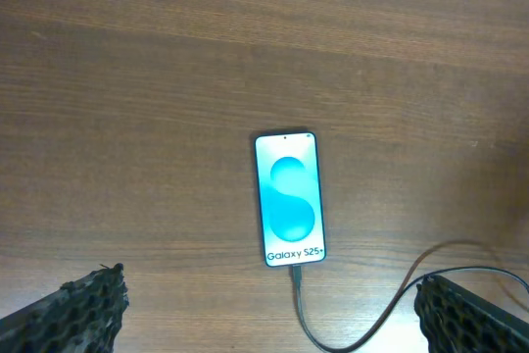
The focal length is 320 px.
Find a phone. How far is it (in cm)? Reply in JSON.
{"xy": [288, 171], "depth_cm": 38.5}
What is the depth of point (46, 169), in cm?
35.6
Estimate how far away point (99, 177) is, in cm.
36.4
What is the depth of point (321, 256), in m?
0.395
